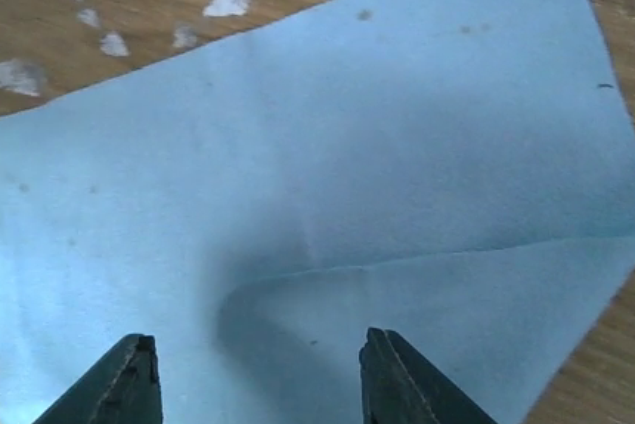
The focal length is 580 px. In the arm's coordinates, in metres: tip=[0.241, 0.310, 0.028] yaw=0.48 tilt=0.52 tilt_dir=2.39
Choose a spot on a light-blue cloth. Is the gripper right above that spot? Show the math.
Light-blue cloth: at (408, 157)
Going straight down, the gripper lands at: (277, 339)
Offset right in the image ≈ 0.025 m
Offset up in the image ≈ 0.035 m
Image right, in the arm's axes = (cos(yaw), sin(yaw)) = (cos(0.48), sin(0.48)) = (0.887, 0.462)
Image up, in the arm's axes = (-sin(yaw), cos(yaw)) = (-0.462, 0.887)
Move = offset right × image right + offset up × image up = 0.025 × (0.887, 0.462) + 0.035 × (-0.462, 0.887) = (0.006, 0.043) m
Goal = tip + move = (0.241, 0.310) + (0.006, 0.043) = (0.247, 0.353) m
Distance to move = √(0.006² + 0.043²) = 0.043 m
Lined up (within 0.02 m)? 0.043 ≥ 0.02, so no
